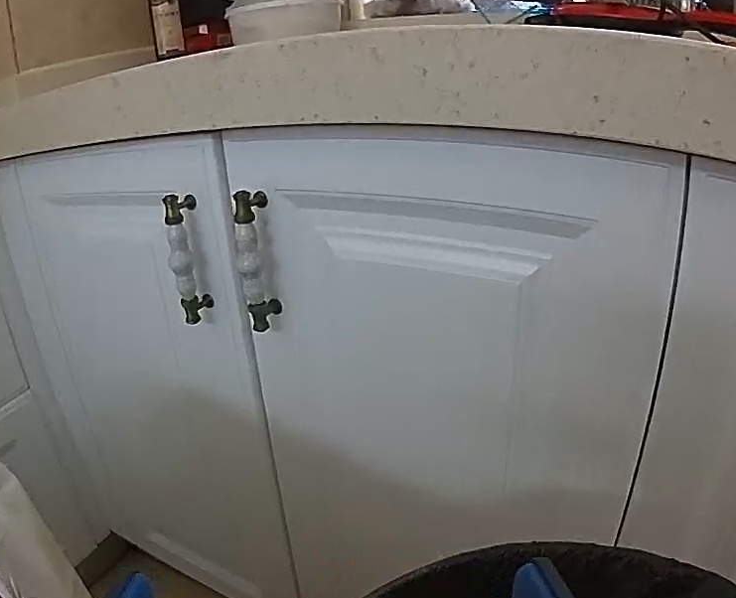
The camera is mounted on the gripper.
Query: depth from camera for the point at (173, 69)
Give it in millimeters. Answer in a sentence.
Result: The point at (173, 69) lies at roughly 428 mm from the camera.
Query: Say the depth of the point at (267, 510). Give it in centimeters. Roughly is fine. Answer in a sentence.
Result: The estimated depth of the point at (267, 510) from the camera is 63 cm.
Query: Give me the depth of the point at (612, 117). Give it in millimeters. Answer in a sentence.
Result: The point at (612, 117) sits 297 mm from the camera.
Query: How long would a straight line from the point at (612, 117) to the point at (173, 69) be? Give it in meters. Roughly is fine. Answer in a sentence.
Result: The point at (612, 117) and the point at (173, 69) are 0.31 m apart.
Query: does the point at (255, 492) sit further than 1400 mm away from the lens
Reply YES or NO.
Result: NO
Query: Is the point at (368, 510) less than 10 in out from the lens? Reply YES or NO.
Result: NO
